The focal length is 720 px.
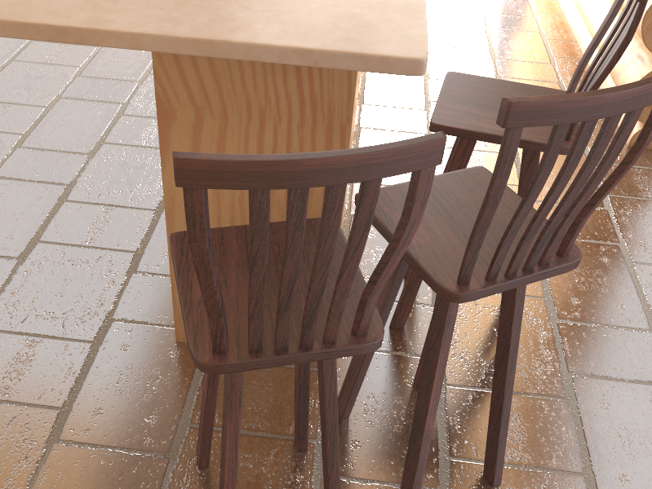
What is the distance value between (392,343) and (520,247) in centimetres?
115

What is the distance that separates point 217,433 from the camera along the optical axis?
2229mm

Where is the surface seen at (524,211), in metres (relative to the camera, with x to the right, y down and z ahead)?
(0.38, -0.06, 1.42)

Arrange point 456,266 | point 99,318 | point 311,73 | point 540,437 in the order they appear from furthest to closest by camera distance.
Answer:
point 99,318 → point 540,437 → point 311,73 → point 456,266

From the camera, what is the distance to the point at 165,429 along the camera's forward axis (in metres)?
2.22

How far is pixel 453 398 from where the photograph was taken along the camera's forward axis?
2417mm

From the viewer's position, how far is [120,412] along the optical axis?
2.26 m

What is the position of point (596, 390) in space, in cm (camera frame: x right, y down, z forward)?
(92, 50, 250)

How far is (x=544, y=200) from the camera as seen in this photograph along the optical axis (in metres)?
1.42

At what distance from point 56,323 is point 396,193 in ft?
4.65

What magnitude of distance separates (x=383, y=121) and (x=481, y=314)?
1528 mm

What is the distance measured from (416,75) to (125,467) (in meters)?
1.41

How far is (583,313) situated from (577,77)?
0.98 metres

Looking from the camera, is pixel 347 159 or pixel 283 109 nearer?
pixel 347 159

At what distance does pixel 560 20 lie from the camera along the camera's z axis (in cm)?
535

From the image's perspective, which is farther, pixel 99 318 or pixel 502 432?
pixel 99 318

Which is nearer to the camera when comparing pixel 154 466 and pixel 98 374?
pixel 154 466

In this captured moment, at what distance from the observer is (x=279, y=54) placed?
149 centimetres

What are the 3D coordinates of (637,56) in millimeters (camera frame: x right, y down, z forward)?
(1605, -968, 3832)

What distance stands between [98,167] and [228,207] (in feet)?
4.84

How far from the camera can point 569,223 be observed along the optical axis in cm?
155

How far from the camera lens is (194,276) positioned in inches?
59.4

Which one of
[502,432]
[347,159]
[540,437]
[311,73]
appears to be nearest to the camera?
[347,159]
